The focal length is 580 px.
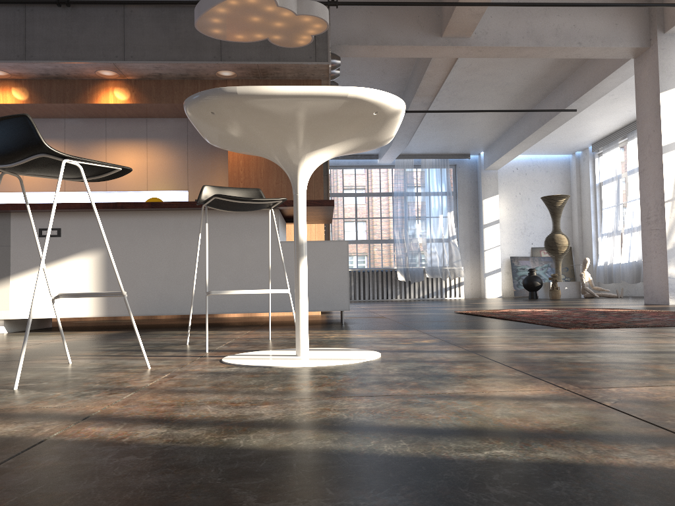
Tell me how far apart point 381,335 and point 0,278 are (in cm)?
301

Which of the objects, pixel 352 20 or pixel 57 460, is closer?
pixel 57 460

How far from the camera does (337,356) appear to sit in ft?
7.37

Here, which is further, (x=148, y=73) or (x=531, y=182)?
(x=531, y=182)

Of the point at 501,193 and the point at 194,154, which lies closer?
the point at 194,154

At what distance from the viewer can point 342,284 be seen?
455cm

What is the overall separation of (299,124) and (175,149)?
18.1 feet

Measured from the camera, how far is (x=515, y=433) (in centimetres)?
102

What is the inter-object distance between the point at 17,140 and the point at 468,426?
1630mm

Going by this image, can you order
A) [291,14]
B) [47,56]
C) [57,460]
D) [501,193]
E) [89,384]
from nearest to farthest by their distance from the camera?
1. [57,460]
2. [89,384]
3. [291,14]
4. [47,56]
5. [501,193]

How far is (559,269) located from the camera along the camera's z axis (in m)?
13.2

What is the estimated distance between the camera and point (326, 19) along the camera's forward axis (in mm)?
5166

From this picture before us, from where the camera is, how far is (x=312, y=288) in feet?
14.9

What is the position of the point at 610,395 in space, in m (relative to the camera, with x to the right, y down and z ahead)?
(0.58, 0.30, 1.35)

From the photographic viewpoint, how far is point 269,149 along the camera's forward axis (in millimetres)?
2246

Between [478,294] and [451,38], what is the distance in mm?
9722

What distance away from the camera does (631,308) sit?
659 cm

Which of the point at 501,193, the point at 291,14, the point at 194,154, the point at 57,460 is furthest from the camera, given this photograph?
the point at 501,193

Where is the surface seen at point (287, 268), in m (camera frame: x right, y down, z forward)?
(-0.58, 0.02, 4.53)

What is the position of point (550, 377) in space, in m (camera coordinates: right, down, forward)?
(0.53, 0.32, 1.64)

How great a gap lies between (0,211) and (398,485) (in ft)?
15.0

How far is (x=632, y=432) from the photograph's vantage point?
1009 millimetres

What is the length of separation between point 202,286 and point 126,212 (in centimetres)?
81
